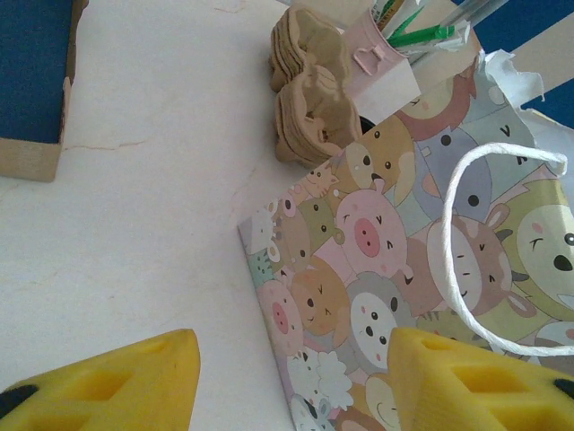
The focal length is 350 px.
How far across, left or right, is the cardboard box located at (24, 159) from the jaws?

Left: 18.4 centimetres.

What's the approach distance from the fingertips to the cardboard box located at (24, 159)?

16.2 centimetres.

